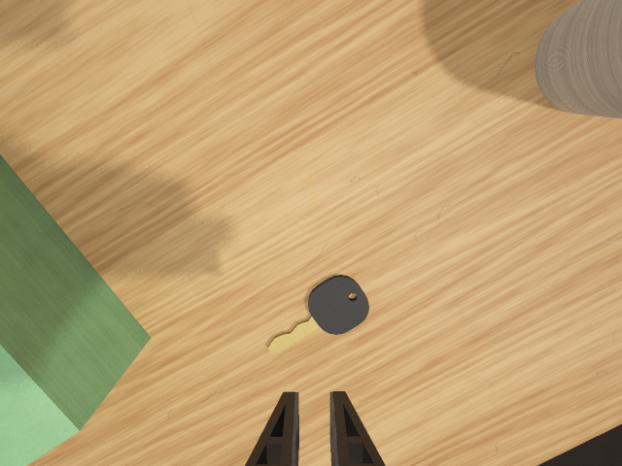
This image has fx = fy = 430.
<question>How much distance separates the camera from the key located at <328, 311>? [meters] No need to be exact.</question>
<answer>Close to 0.21m.</answer>
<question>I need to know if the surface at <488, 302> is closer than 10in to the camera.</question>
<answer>yes</answer>
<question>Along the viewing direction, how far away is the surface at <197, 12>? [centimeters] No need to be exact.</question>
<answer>It's roughly 18cm from the lens.</answer>
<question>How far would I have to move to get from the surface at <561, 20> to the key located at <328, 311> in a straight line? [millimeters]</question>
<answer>Looks like 157mm.</answer>
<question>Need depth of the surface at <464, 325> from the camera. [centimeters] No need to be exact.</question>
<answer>Its depth is about 21cm.</answer>
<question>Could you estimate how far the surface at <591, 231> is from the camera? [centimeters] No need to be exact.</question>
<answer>The camera is 20cm from the surface at <591, 231>.</answer>
